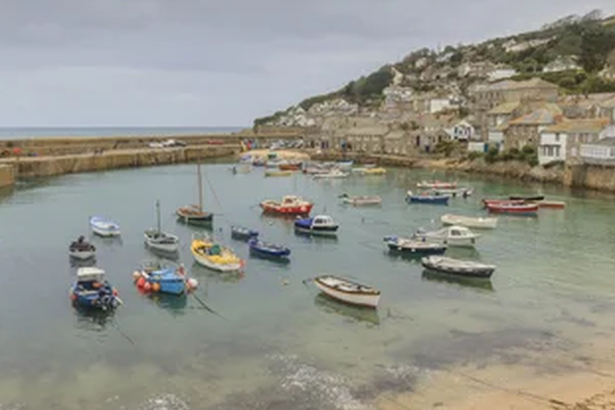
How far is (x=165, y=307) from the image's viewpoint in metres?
26.5

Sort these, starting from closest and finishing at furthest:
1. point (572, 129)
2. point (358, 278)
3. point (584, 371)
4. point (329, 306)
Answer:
point (584, 371), point (329, 306), point (358, 278), point (572, 129)

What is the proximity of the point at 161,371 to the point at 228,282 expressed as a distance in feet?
37.9

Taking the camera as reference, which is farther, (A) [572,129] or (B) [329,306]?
(A) [572,129]

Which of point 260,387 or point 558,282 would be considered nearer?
point 260,387

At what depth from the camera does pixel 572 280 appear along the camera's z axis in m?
32.9

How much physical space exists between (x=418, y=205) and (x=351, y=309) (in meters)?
34.3

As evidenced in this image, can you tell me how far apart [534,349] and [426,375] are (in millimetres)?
5195

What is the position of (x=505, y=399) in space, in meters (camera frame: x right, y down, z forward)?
(5.83, 5.76, 18.40)

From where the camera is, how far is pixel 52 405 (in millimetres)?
17118

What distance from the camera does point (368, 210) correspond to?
56.4m

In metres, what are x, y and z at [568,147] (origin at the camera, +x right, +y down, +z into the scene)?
(32.29, -7.47, 74.68)

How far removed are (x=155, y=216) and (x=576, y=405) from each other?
129 feet

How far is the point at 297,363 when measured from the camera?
2073cm

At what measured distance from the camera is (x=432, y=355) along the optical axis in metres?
21.9

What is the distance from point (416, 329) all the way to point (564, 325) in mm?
6221

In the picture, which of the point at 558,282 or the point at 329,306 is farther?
the point at 558,282

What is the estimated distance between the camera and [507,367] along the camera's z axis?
2090 centimetres

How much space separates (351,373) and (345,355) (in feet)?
5.29

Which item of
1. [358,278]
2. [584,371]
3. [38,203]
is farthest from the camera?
[38,203]

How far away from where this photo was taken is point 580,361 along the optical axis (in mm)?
21685

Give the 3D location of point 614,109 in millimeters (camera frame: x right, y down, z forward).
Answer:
(37780, -12129, 74502)

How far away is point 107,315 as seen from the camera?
25.1 m
